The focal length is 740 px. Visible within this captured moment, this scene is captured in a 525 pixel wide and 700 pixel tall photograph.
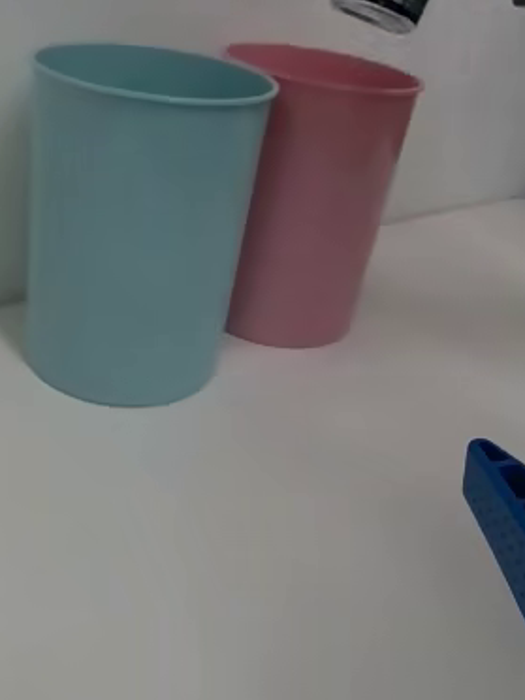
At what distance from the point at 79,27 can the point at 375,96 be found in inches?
8.86

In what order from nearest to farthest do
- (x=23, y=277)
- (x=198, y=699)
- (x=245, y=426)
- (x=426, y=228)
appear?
(x=198, y=699) → (x=245, y=426) → (x=23, y=277) → (x=426, y=228)

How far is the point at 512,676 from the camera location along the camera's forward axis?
0.365 metres

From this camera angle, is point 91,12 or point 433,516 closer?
point 433,516

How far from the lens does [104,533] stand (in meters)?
0.394

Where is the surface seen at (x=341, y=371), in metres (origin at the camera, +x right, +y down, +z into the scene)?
(0.059, 0.015, 0.576)

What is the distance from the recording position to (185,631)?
0.353m

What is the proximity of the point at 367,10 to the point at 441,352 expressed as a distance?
1.024 feet

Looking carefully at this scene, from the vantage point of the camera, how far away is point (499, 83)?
2.959 ft

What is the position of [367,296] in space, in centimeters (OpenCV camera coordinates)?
(9.8, -5.2, 70.6)

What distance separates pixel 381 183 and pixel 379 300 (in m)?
0.169

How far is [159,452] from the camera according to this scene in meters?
0.459

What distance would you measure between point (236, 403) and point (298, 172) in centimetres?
16.9

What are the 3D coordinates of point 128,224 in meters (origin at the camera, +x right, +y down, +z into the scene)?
(-0.079, -0.074, 0.427)

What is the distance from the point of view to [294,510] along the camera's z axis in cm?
43.3

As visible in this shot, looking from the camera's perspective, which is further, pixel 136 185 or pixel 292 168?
pixel 292 168

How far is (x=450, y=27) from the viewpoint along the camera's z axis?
2.625ft

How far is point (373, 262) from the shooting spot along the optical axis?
0.775 m

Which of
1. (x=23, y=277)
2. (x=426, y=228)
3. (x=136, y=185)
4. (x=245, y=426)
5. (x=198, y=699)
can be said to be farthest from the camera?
(x=426, y=228)

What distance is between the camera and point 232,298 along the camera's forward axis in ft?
1.901

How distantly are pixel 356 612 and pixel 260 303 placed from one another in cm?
26.1

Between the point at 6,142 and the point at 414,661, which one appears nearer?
the point at 414,661

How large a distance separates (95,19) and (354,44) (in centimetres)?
29.4
